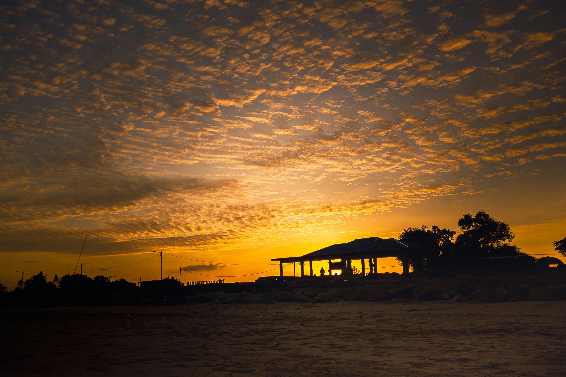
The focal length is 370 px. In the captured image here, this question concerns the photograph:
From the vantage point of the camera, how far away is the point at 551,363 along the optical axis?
545cm

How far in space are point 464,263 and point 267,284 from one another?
21.0 metres

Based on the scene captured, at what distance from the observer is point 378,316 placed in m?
14.0

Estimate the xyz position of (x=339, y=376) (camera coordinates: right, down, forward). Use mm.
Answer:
(766, 2576, 5055)

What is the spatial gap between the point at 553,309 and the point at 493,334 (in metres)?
7.81

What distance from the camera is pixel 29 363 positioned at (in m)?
6.70

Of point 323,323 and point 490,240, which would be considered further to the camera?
point 490,240

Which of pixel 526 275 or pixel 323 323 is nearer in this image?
pixel 323 323

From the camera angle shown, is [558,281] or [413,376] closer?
[413,376]

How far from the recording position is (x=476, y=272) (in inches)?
1204

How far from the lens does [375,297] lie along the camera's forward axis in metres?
23.2

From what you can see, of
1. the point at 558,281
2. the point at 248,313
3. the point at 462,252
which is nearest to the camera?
the point at 248,313

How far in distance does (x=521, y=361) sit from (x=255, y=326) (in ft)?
26.7

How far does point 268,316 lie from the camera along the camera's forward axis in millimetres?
16047

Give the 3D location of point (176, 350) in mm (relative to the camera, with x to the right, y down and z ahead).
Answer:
(-2191, 3341, 7602)

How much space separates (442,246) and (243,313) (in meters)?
52.2

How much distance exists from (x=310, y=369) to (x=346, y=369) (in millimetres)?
525

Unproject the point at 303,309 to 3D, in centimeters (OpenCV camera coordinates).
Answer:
(110, 640, 1952)

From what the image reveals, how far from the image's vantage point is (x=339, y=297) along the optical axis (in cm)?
2539

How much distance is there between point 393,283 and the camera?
29.2 metres

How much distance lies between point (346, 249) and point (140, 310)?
23.3 m

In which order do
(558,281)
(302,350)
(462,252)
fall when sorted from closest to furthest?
(302,350), (558,281), (462,252)

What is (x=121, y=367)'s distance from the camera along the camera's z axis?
611 centimetres
